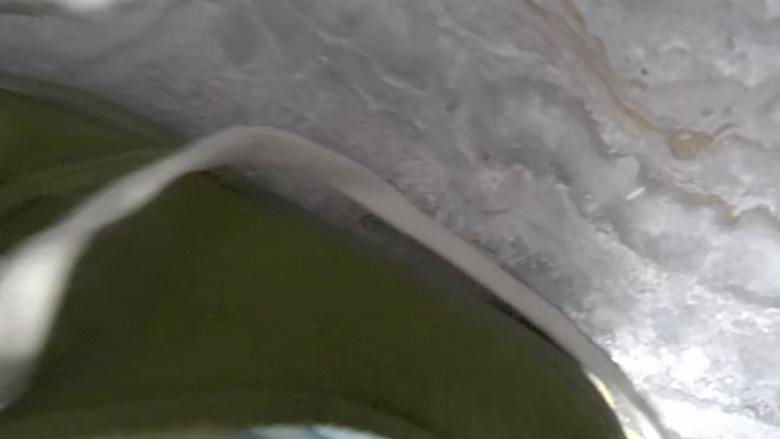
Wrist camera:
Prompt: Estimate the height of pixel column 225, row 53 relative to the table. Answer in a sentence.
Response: Measured up from the table, pixel column 225, row 53 is at 0.0 inches.

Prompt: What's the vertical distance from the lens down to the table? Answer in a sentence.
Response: The lens's height over the table is 5.3 inches.

